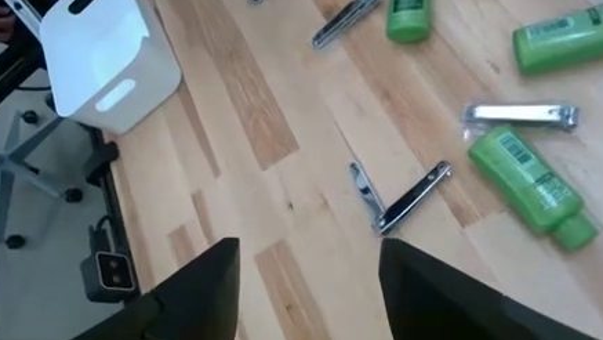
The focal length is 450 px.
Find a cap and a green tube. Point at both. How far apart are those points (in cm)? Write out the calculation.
Cap: pixel (576, 231), depth ≈ 29.8 cm
Green tube: pixel (541, 198), depth ≈ 30.9 cm
Difference in the image plane ≈ 2.7 cm
Depth difference = 30.9 - 29.8 = 1.1 cm
Total distance = sqrt(difference in the image plane^2 + depth difference^2) = sqrt(2.7^2 + 1.1^2) = 2.9 cm
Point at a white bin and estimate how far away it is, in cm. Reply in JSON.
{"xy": [89, 36], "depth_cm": 63.3}
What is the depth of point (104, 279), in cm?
45.8
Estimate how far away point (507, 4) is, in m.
0.387
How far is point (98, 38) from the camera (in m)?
0.639
